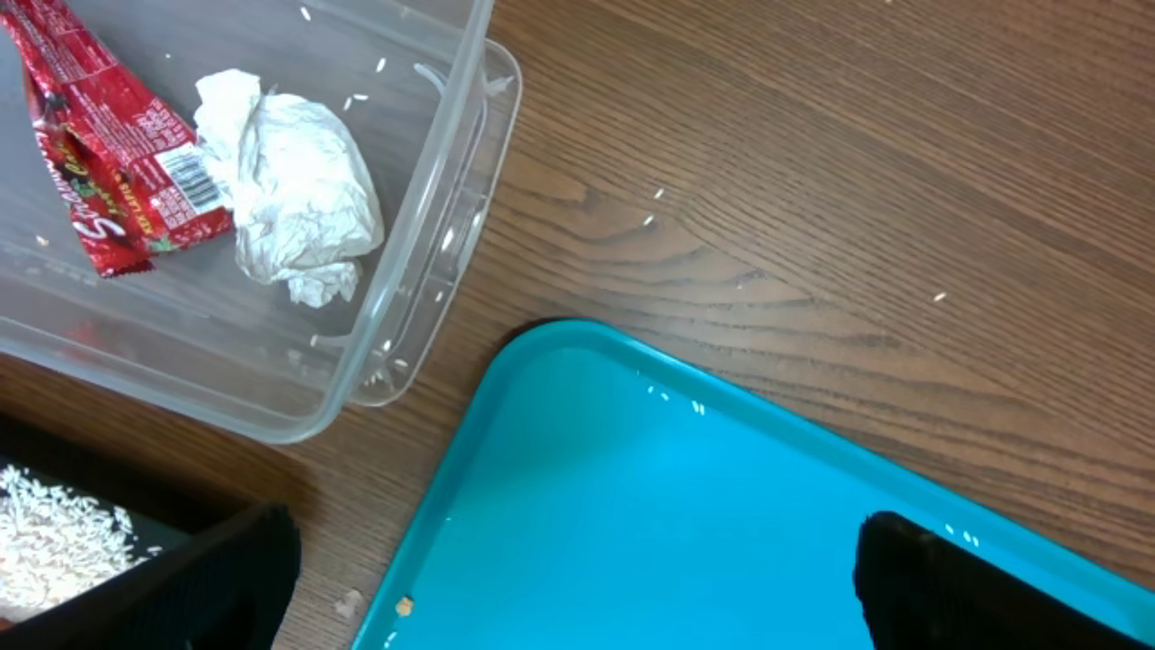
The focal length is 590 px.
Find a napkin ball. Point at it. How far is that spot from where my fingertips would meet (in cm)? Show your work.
Where the fingertips would meet: at (574, 534), depth ≈ 9.5 cm
Napkin ball: at (309, 181), depth ≈ 25.4 cm
Ahead = object depth − fingertip depth = 25.4 − 9.5 = 15.9 cm
Right of the fingertips ≈ -11.7 cm
Down from the fingertips ≈ -9.7 cm
Total distance = √(ahead² + right² + down²) = √(15.9² + (-11.7)² + (-9.7)²) = 22.0 cm
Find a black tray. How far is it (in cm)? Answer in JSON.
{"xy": [64, 526], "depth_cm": 29.0}
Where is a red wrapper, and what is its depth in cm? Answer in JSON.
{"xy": [109, 172], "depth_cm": 23.1}
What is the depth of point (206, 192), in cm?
24.4
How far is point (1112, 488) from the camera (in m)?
0.324
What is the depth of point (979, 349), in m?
0.317
